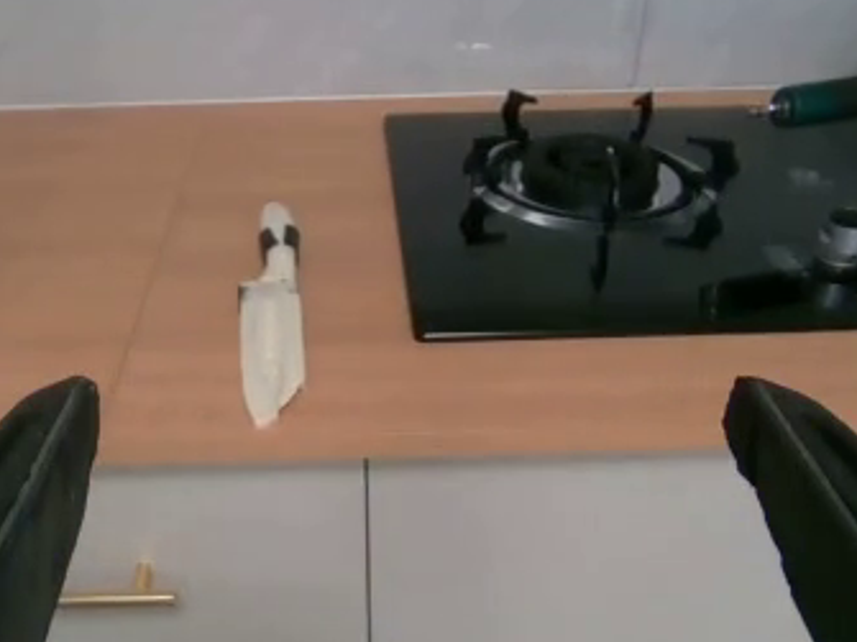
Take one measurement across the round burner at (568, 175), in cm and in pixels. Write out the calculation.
Physical size ≈ 10.5 cm
Edges: (520, 175), (656, 175)
Size in pixels = 656 - 520 = 136 px
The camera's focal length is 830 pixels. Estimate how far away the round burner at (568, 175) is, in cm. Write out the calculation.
Depth = focal length * physical size / size in pixels = 830 * 10.5 / 136 = 64.1 cm
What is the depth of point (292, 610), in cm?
56.8
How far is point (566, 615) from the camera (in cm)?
58.2
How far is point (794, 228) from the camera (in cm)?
61.7
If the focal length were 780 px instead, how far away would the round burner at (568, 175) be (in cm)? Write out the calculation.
Depth = focal length * physical size / size in pixels = 780 * 10.5 / 136 = 60.2 cm
